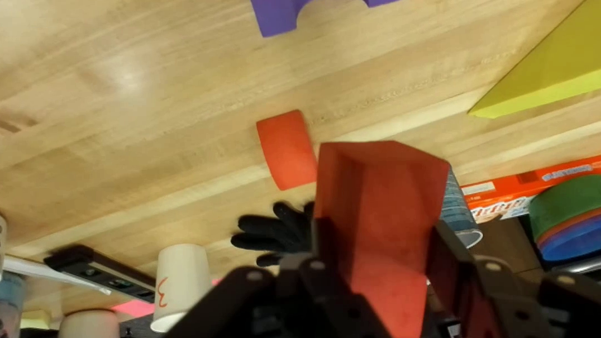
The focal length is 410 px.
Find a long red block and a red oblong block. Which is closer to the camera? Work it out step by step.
Long red block: pixel (380, 177), depth ≈ 14.1 cm
Red oblong block: pixel (286, 144), depth ≈ 31.8 cm
Depths: 14.1 < 31.8
Closer to the camera: long red block
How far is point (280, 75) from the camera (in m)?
0.284
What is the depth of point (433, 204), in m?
0.152
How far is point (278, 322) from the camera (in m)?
0.116
